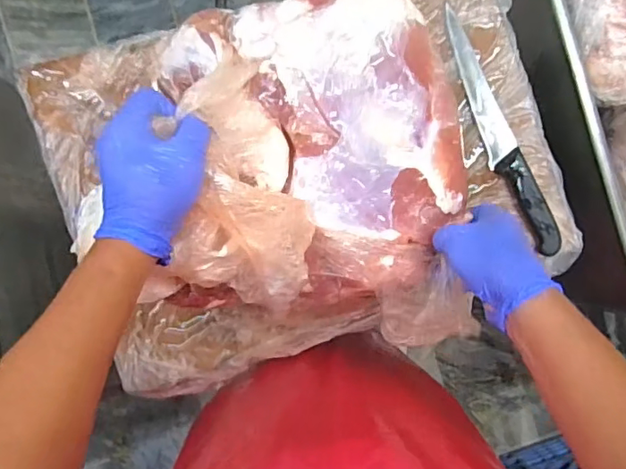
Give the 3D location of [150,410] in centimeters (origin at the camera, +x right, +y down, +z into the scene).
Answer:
(-39.8, 44.3, 142.8)

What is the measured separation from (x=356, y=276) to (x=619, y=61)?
501 millimetres

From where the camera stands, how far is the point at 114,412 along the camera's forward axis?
4.875 feet

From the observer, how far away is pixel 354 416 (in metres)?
0.47

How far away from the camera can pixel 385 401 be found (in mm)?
540

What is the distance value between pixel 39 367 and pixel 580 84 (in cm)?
70.1

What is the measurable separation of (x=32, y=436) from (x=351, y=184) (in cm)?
30.2

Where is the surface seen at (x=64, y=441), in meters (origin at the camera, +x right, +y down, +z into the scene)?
(-0.153, 0.130, 0.363)

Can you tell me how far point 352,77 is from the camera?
493mm

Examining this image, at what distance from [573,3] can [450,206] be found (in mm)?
431

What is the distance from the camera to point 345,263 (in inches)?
19.80

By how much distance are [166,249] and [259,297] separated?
4.48 inches

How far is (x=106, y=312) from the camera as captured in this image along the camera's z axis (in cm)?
39.6

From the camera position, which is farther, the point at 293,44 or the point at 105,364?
the point at 293,44

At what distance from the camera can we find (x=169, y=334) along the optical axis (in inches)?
26.02

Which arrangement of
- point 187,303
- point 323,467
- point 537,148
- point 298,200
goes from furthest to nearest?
1. point 537,148
2. point 187,303
3. point 298,200
4. point 323,467

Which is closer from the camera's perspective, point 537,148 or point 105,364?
point 105,364

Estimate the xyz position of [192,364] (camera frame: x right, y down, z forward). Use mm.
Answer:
(-138, 154, 665)

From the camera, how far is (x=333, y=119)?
1.633 ft

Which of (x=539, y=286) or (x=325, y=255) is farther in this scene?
(x=325, y=255)

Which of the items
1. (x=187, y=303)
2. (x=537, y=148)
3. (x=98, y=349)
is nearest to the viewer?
(x=98, y=349)

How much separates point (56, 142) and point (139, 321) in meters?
0.22

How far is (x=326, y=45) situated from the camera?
0.49 m
